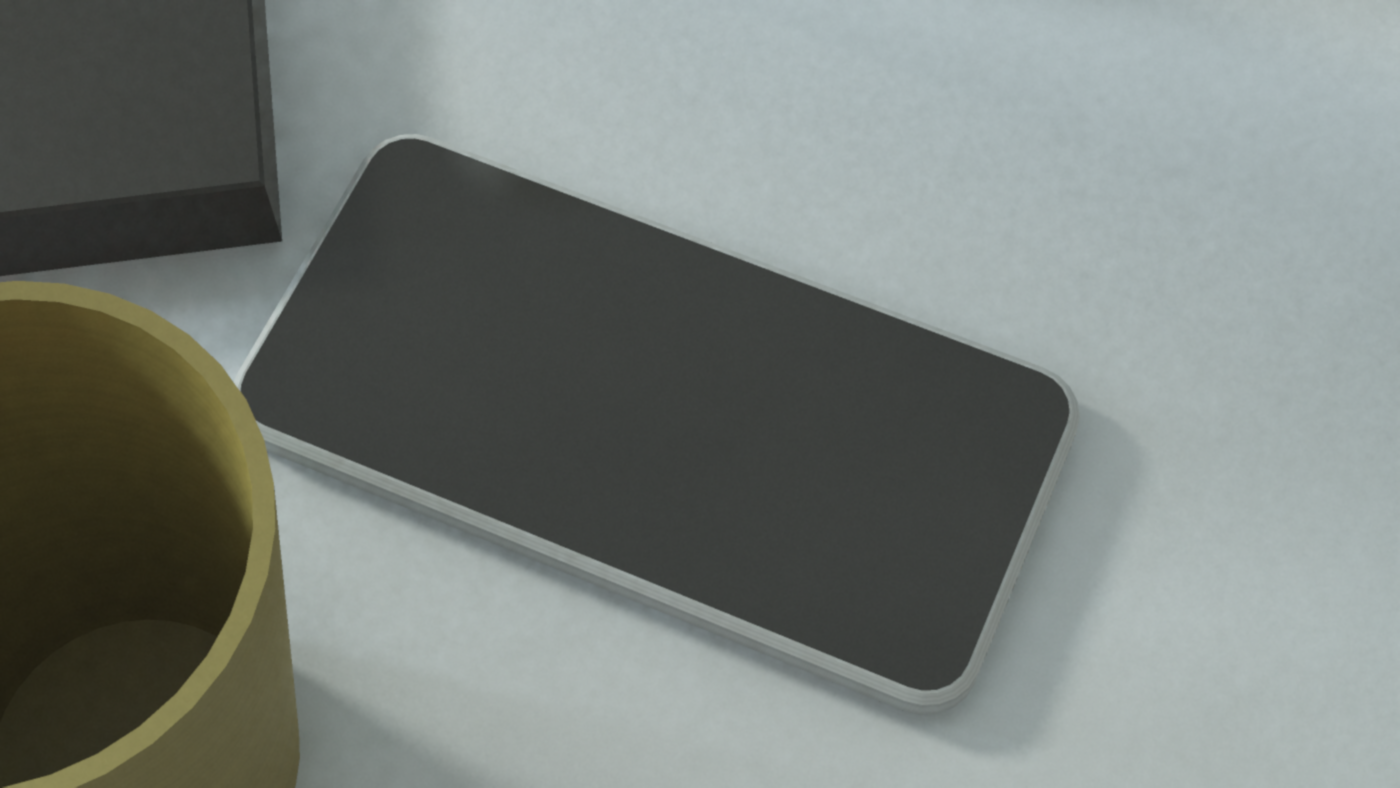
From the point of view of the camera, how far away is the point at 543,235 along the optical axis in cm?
44.7

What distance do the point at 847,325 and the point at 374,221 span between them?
90 millimetres

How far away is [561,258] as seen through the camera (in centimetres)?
44.5

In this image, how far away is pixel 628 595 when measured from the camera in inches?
16.55

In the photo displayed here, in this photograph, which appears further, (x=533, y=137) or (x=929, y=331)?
(x=533, y=137)

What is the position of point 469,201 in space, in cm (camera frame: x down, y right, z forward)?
(-3.6, -4.3, 45.1)

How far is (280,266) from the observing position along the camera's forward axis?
0.45 m

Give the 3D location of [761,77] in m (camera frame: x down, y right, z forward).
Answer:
(-0.062, 0.012, 0.473)

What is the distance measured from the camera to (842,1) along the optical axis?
0.48m

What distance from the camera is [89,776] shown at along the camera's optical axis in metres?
0.31

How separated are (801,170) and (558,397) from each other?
0.07 m

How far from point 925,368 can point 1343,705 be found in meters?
0.09

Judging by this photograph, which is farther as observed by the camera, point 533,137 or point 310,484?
point 533,137

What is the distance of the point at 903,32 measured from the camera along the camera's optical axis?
18.80 inches

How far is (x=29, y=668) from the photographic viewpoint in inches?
16.24

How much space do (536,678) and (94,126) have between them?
0.13 meters

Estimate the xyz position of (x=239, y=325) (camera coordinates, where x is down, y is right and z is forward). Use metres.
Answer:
(-0.013, -0.086, 0.448)

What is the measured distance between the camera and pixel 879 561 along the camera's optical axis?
1.370 ft

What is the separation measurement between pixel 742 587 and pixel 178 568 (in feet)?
0.31

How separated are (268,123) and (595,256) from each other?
0.07 meters
